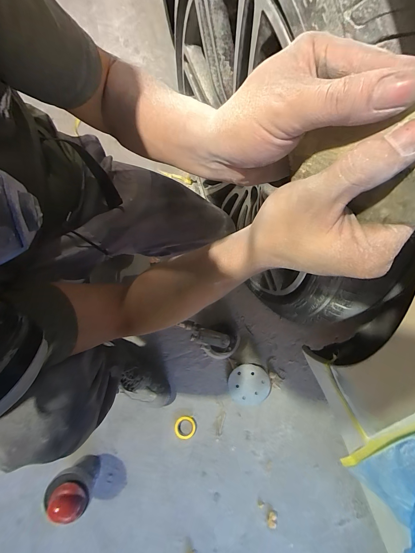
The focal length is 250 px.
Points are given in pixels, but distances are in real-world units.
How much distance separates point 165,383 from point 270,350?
320mm

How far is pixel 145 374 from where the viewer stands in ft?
2.16

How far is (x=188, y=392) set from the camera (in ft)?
2.34

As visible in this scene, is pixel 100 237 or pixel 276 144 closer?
pixel 276 144

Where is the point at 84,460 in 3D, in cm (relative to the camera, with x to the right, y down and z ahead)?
(-32.2, 48.4, 64.7)

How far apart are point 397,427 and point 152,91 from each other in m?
0.45

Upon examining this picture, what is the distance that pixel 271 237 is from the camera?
17.1 centimetres

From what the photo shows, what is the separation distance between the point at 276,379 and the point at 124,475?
492 mm

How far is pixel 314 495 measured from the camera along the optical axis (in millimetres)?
642

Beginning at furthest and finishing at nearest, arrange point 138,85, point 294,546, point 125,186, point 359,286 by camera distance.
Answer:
point 294,546 > point 125,186 > point 359,286 > point 138,85

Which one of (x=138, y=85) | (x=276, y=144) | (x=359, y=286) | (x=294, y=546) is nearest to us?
(x=276, y=144)

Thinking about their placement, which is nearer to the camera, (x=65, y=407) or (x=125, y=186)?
(x=65, y=407)

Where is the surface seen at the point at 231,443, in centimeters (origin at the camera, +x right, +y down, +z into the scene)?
(6.7, 46.5, 68.5)

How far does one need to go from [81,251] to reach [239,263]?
1.042ft

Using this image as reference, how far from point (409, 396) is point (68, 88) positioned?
1.464ft

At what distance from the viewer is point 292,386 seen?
0.71 metres

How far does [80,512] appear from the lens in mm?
542

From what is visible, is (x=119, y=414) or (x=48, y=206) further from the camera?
(x=119, y=414)

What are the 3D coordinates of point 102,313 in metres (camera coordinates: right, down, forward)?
(-0.131, 0.046, 0.308)

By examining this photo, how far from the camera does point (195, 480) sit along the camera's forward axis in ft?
2.16

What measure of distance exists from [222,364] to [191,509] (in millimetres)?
372

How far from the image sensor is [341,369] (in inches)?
13.43

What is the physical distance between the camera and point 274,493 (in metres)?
0.64
